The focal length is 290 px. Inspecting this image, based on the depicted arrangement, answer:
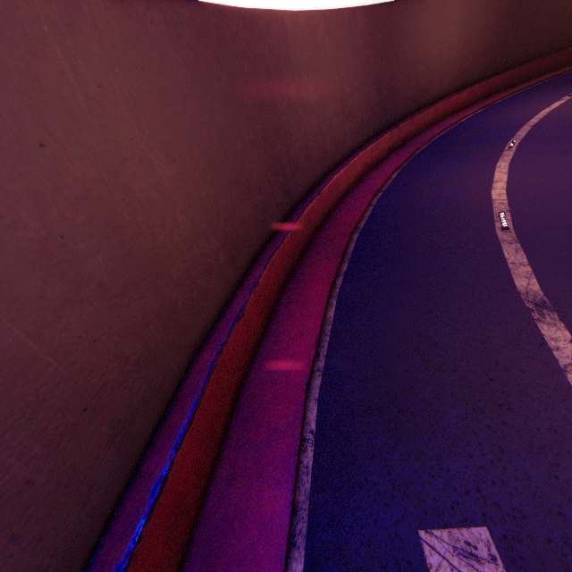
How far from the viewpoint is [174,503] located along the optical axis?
446cm

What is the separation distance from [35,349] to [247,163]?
7258mm

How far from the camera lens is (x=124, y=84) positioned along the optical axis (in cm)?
500

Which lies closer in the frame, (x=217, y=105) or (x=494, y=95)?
(x=217, y=105)

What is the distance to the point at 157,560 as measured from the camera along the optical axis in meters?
4.03

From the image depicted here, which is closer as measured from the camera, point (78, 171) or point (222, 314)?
point (78, 171)

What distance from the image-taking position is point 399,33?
1775cm

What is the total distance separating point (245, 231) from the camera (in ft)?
28.6

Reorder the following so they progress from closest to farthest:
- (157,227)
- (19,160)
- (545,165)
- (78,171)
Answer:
(19,160)
(78,171)
(157,227)
(545,165)

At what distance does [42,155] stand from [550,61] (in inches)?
1536

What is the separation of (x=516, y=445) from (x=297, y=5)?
627 inches

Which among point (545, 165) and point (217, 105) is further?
point (545, 165)

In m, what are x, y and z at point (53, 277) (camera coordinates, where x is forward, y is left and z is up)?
(3.69, 3.00, 0.11)

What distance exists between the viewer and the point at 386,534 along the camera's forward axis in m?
4.21

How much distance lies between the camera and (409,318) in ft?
24.2

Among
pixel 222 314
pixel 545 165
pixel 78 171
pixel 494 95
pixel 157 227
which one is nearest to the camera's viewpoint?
pixel 78 171

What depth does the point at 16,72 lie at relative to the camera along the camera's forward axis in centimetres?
354

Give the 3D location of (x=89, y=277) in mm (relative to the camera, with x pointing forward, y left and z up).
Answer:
(4164, 2856, 124)

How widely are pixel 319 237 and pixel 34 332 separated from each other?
33.0ft

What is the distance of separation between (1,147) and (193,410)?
15.0 ft

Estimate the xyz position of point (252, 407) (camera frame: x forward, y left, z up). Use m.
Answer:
(6.38, 0.75, -2.70)

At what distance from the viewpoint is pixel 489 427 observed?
4.95 m

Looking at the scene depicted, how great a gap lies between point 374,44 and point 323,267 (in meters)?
15.1
